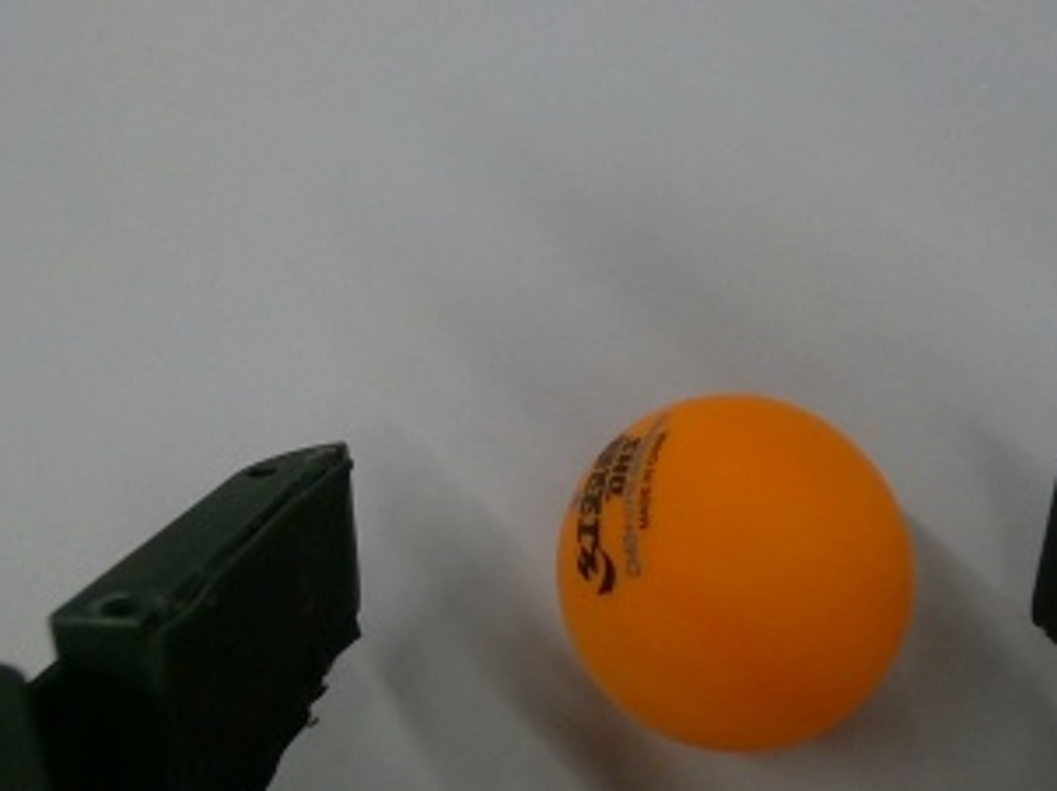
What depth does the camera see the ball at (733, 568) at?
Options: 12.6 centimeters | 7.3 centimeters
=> 7.3 centimeters
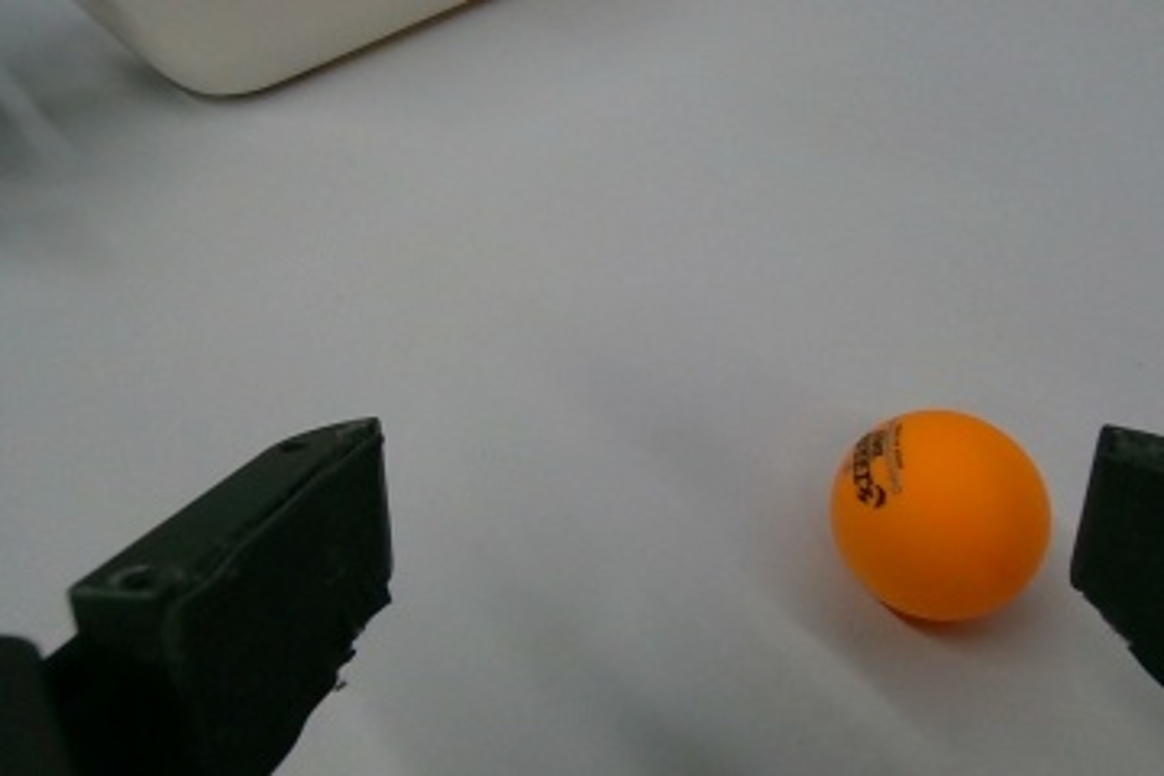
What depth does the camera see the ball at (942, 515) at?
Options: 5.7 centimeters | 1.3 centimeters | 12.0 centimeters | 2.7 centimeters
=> 12.0 centimeters
